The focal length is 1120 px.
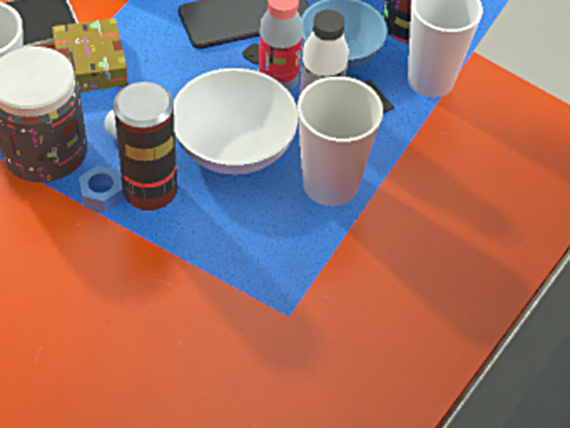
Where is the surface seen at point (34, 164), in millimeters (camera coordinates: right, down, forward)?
(-238, -47, 1071)

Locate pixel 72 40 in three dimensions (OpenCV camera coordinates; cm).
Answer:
(-22.3, -18.2, 117.4)

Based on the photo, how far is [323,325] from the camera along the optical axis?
3.357 feet

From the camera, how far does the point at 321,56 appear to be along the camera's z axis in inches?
42.41

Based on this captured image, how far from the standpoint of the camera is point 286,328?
3.345 feet

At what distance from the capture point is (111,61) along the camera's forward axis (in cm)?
116.0

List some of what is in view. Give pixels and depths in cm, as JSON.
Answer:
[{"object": "box", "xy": [92, 54], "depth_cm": 116.5}, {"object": "bottle", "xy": [281, 39], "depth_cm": 111.9}]

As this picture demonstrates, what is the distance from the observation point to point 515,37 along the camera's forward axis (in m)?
2.369

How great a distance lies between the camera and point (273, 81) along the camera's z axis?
113.0 centimetres

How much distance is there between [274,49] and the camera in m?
1.132

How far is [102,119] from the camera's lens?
1.151 m

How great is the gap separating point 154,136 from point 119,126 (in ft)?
0.106

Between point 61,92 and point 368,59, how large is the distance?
0.339 m
